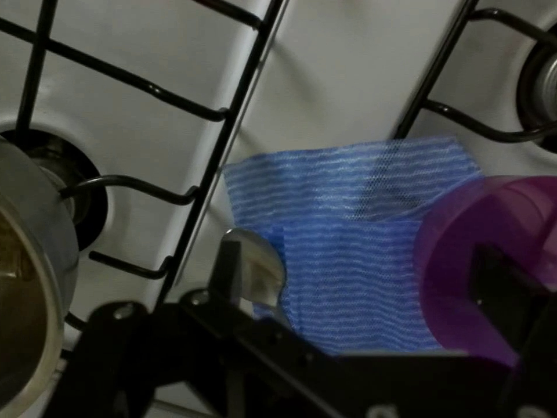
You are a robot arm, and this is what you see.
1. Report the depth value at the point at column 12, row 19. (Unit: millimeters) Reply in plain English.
From the viewpoint of this photo, the point at column 12, row 19 is 277 millimeters away.
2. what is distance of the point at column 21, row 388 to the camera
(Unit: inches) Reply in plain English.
The point at column 21, row 388 sits 8.1 inches from the camera.
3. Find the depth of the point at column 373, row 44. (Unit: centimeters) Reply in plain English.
The camera is separated from the point at column 373, row 44 by 26.5 centimeters.
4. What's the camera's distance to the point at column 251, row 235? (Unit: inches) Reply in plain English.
The z-distance from the camera to the point at column 251, row 235 is 11.5 inches.
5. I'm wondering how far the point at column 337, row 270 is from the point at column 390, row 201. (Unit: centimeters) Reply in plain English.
The direct distance between the point at column 390, row 201 and the point at column 337, row 270 works out to 6.0 centimeters.
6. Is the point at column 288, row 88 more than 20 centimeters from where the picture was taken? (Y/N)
Y
